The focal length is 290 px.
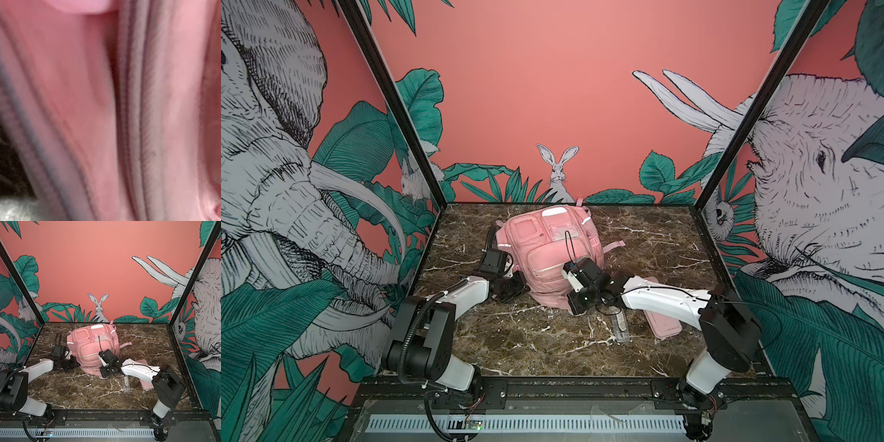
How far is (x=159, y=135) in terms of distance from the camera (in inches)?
3.28

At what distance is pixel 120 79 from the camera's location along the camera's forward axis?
0.078 metres

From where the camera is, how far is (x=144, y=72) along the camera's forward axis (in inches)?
2.90

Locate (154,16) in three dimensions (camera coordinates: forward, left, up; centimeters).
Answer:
(6.7, -1.0, 2.0)

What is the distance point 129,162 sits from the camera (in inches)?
3.47

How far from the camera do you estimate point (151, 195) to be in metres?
0.091

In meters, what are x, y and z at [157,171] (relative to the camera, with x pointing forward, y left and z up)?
(0.088, -0.014, -0.017)

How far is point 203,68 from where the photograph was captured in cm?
8.3

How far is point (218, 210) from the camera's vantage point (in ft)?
0.358

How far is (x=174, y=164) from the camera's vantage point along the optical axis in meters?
0.090

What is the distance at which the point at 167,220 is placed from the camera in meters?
0.098

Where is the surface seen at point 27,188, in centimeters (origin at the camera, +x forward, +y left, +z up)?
(11.1, 3.2, -2.8)
